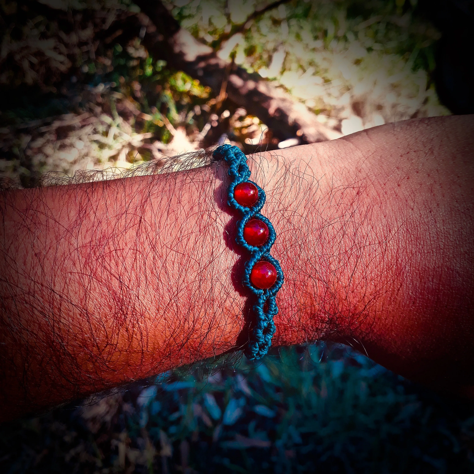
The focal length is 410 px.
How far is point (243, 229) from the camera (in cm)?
11.4
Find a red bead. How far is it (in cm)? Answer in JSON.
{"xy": [263, 275], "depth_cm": 11.3}
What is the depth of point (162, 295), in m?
0.117
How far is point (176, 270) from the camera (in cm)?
11.8
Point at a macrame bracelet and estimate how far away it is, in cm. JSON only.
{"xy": [257, 246], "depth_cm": 11.6}
